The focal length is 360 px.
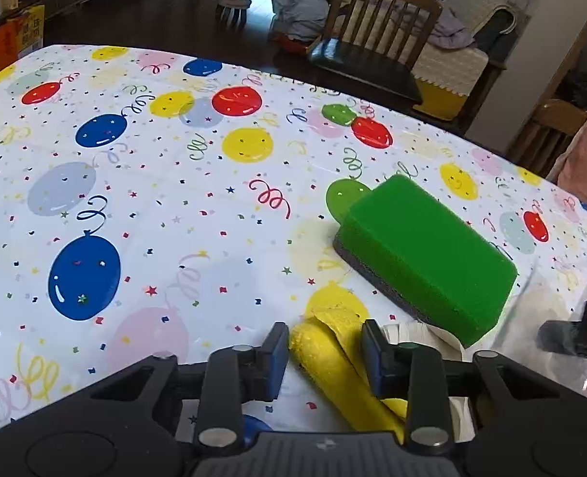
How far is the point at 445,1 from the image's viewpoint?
176.0 cm

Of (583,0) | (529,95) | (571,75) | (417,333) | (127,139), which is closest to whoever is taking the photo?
(417,333)

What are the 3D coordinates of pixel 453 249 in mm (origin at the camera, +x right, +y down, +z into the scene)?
(94, 6, 200)

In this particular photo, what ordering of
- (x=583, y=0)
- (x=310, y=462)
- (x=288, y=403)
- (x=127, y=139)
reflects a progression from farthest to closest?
(x=583, y=0), (x=127, y=139), (x=288, y=403), (x=310, y=462)

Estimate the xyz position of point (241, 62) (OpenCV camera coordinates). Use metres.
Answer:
(-0.322, -1.040, 1.955)

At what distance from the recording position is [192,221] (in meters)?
0.210

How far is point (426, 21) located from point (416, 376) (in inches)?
61.60

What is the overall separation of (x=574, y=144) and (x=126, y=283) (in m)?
1.001

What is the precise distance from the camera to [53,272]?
6.55 inches

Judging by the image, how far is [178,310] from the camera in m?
0.173

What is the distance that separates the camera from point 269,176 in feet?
0.817

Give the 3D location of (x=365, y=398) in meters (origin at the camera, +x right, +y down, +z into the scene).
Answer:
(0.030, 0.068, 0.142)

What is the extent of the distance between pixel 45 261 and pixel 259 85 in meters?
0.248

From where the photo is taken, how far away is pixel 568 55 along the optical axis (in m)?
1.301

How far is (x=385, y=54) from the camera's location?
1.392m

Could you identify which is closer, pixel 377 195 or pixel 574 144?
pixel 377 195

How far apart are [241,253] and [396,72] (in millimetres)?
1334

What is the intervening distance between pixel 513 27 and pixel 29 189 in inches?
76.25

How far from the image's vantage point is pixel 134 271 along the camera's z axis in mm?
180

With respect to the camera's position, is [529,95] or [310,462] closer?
[310,462]

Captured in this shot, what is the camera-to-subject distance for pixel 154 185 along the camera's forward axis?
0.221 m

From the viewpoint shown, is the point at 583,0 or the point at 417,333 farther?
the point at 583,0

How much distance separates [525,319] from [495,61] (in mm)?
1739
